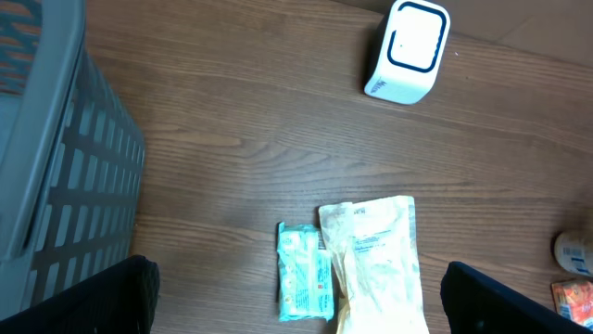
Query: If the wrist camera were aimed at the white barcode scanner, which way should it pan to aim at the teal packet at x=306, y=295, left or right?
Result: left
Query: In pixel coordinates where y counts downward from the top row, which of the white barcode scanner or the teal packet at x=306, y=295 has the larger y value?
Result: the teal packet
Query: Measuring x from the photo's centre, increasing to the left, is the white barcode scanner's horizontal error negative or positive?
Result: negative
Query: Stitching this image onto the left end of a panorama, would the grey basket at x=72, y=140 sit nearer the stitch line than the far edge?
Result: no
